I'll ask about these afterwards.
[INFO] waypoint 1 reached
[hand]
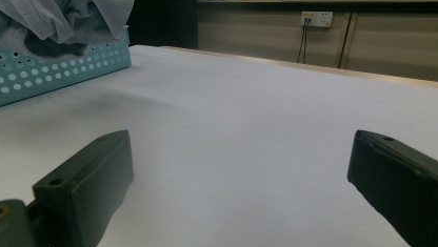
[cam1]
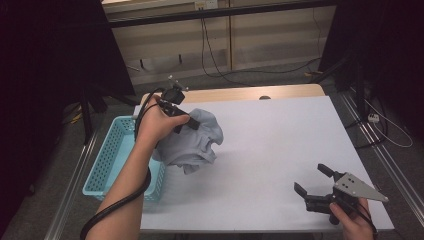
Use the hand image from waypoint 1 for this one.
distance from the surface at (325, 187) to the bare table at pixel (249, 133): 0.097 m
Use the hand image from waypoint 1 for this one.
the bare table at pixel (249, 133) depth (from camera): 0.257 m
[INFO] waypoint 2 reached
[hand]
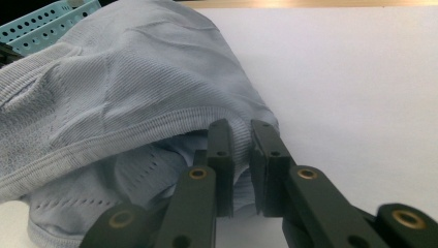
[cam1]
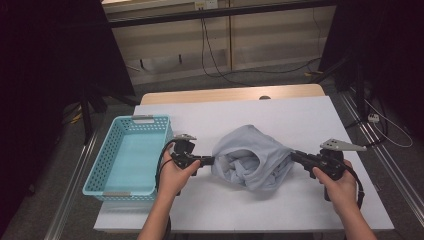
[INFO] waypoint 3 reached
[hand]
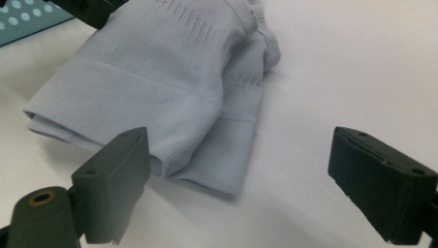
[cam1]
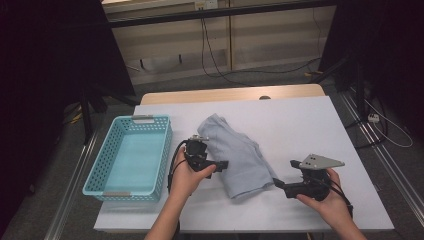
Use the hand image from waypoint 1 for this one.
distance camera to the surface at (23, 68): 0.351 m
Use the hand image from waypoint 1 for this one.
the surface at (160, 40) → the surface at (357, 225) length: 1.201 m
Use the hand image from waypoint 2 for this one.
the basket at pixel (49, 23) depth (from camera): 0.346 m
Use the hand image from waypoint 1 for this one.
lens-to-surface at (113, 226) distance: 0.165 m
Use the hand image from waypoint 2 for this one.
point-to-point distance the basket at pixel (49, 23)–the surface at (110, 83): 0.360 m
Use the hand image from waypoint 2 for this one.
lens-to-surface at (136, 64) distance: 0.094 m
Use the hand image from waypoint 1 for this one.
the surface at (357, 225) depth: 0.156 m
